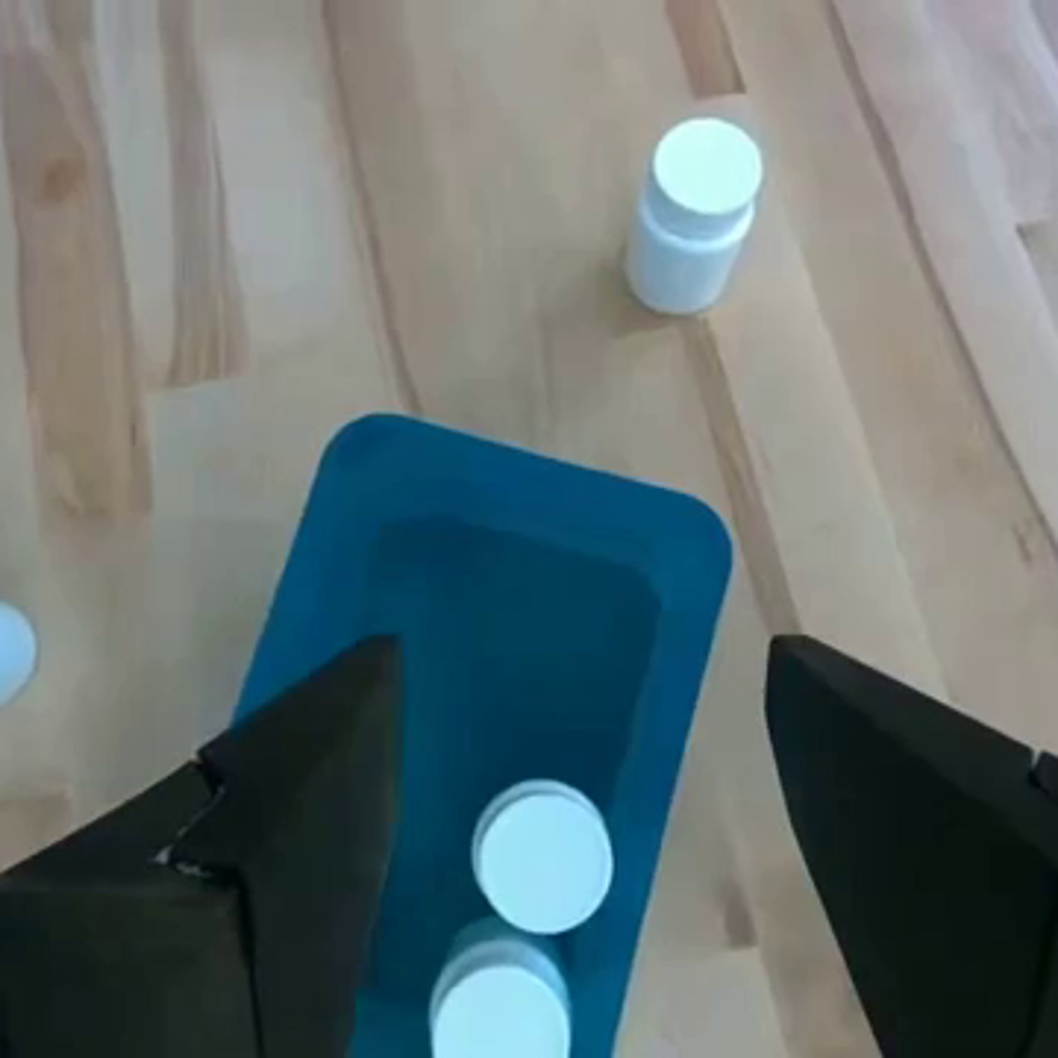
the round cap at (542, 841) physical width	35 mm
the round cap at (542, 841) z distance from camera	250 mm
